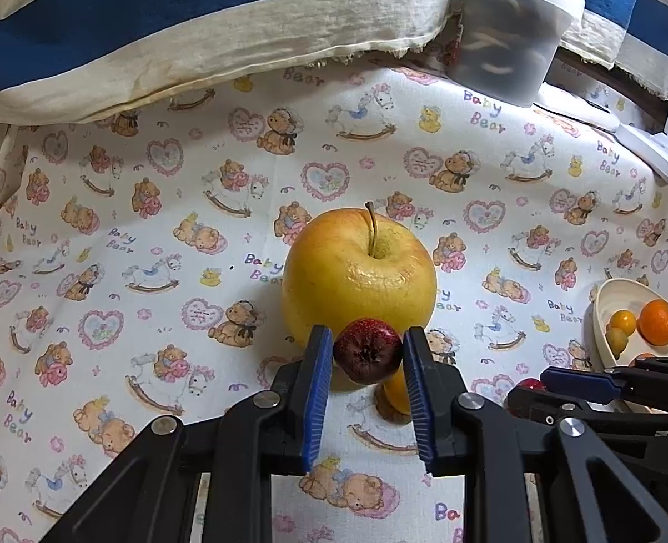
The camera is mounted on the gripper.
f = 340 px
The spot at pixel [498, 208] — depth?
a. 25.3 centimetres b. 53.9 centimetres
a
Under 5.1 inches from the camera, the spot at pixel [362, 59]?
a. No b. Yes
a
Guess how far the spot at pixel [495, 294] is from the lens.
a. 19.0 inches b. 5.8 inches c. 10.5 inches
c
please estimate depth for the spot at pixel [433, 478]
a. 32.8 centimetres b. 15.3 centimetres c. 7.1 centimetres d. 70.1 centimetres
b
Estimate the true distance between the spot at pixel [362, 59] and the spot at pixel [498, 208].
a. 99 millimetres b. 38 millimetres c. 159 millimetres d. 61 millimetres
c
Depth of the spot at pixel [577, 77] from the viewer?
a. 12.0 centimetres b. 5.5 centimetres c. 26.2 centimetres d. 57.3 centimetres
c
